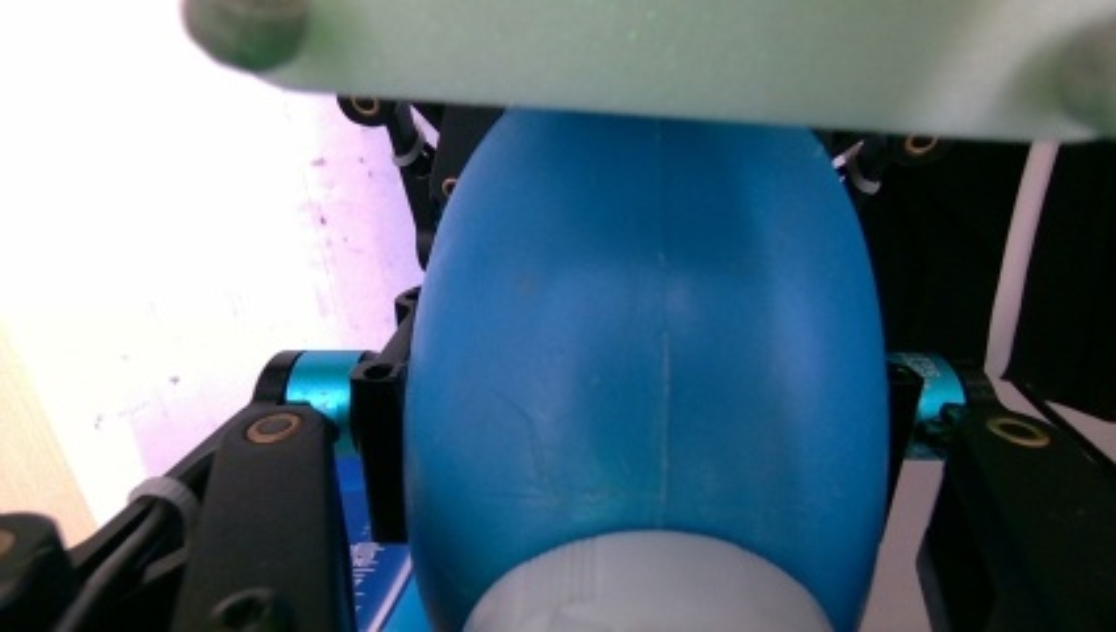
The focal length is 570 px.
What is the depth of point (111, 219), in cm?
32.2
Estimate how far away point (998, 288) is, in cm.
39.0
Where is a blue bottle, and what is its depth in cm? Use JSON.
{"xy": [648, 388], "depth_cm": 6.1}
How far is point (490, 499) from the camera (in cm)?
6.2
